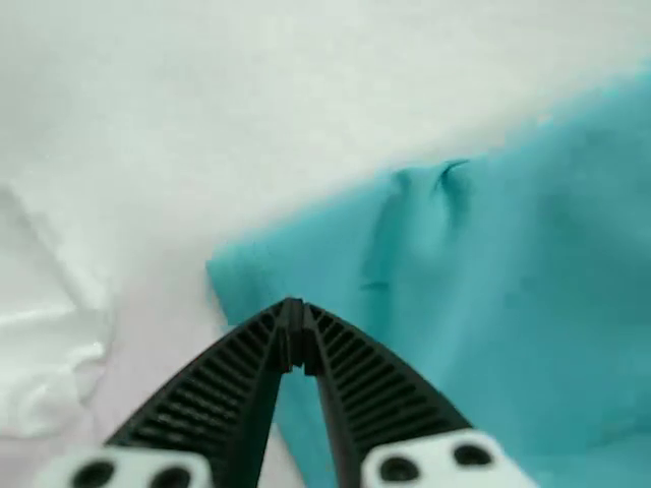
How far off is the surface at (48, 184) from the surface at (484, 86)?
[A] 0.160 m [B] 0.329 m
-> [A] 0.160 m
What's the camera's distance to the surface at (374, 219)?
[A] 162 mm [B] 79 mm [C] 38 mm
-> [A] 162 mm
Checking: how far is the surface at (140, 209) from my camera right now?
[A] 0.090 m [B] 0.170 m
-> [B] 0.170 m
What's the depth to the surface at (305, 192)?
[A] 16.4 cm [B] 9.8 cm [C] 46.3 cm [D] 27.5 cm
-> [A] 16.4 cm
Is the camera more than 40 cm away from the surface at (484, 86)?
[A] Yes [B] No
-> [B] No
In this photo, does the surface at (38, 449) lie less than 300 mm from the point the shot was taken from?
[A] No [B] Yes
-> [B] Yes
